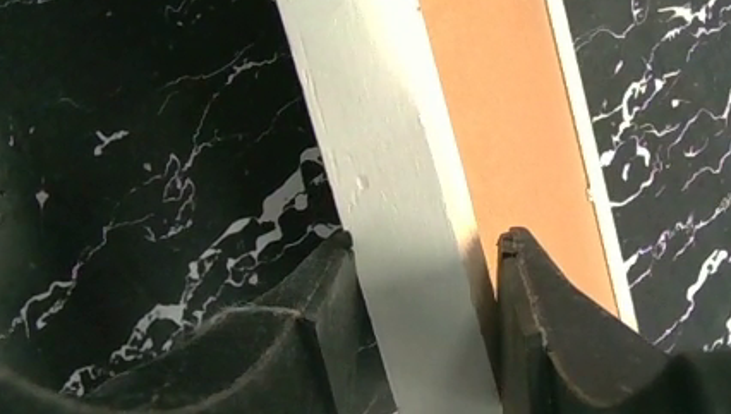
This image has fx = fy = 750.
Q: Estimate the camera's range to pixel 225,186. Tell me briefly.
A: 36.0 cm from the camera.
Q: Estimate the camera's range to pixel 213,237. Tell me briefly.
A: 35.9 cm or so.
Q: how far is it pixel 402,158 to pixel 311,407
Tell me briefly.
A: About 5.5 cm apart.
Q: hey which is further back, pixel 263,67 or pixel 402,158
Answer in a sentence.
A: Pixel 263,67 is the more distant one.
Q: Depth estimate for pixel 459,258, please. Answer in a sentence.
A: That's 13.0 cm.
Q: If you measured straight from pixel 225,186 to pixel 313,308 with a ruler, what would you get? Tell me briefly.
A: Around 26.9 cm.
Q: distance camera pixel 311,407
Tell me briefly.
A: Approximately 8.3 cm.
